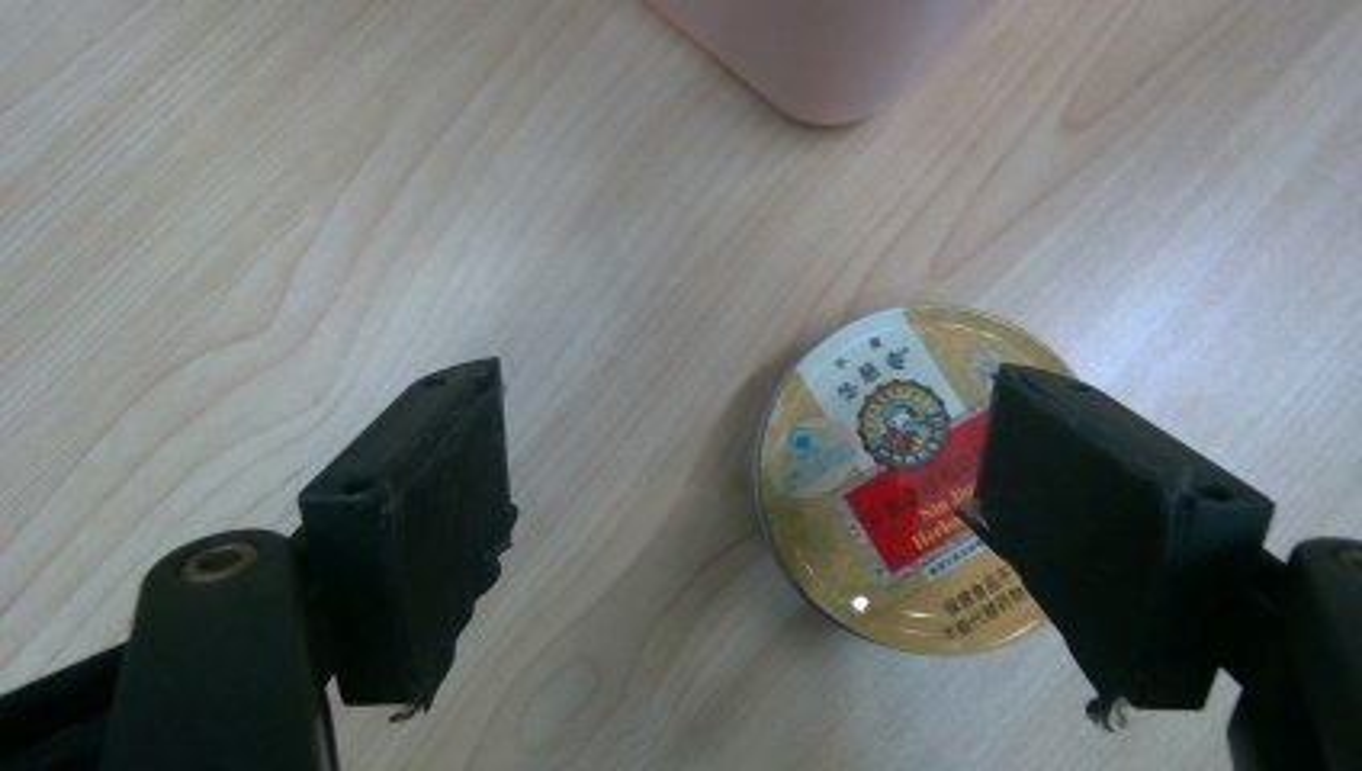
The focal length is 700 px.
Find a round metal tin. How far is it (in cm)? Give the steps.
Pixel: (878, 416)
Endpoints: (891, 643), (921, 307)
Span in the image = sqrt((921 - 891)**2 + (643 - 307)**2) = 337 px
True span ~ 6.7 cm
Distance from the camera = focal length * true span / span in the image = 700 * 6.7 / 337 = 13.9 cm
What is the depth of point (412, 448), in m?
0.076
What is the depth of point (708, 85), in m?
0.179
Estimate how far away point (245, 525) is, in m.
0.173
